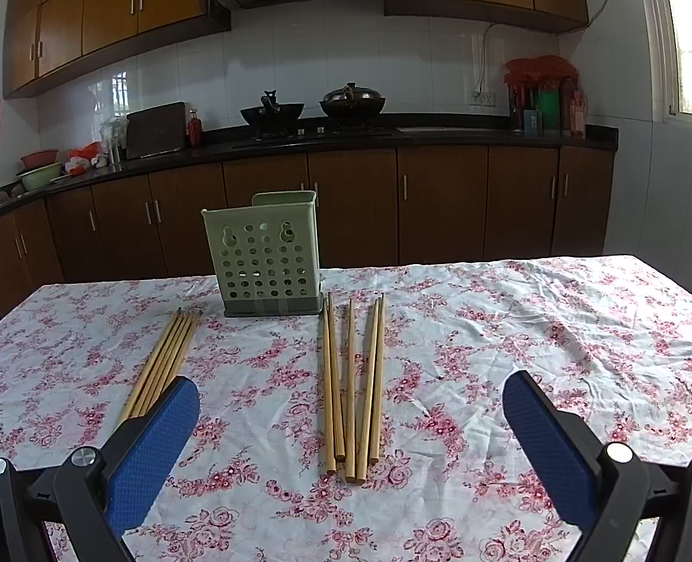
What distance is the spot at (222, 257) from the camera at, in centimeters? 42.8 centimeters
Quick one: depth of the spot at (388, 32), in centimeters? 173.5 centimeters
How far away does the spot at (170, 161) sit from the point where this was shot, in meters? 1.487 meters
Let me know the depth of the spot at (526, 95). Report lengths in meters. 1.727 meters
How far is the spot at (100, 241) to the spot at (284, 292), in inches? 67.3 inches
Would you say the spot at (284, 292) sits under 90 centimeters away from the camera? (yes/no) yes
